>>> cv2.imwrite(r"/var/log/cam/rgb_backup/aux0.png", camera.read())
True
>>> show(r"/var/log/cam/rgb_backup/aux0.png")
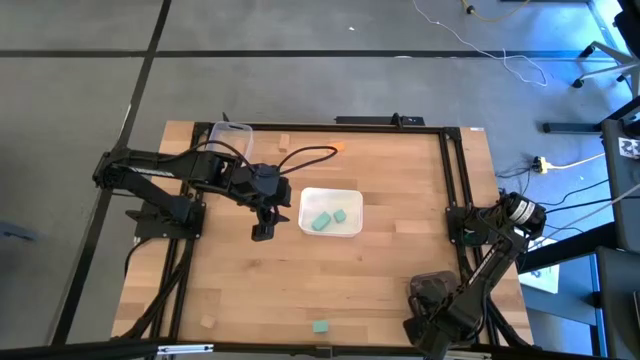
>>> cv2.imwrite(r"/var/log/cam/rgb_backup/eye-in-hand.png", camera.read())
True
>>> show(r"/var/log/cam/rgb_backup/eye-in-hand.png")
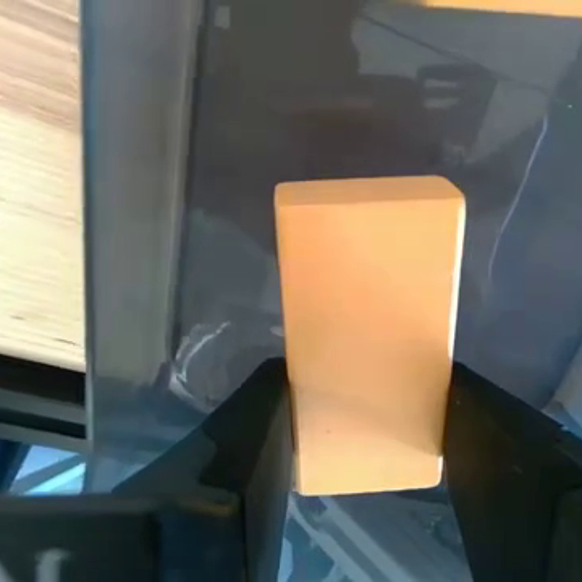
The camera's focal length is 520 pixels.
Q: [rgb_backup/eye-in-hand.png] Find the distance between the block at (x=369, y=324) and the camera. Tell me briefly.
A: Estimated at 9.0 cm.
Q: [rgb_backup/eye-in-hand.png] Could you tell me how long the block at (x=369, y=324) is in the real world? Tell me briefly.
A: Maybe 6.1 cm.
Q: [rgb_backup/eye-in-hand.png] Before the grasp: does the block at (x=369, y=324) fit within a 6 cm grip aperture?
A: yes
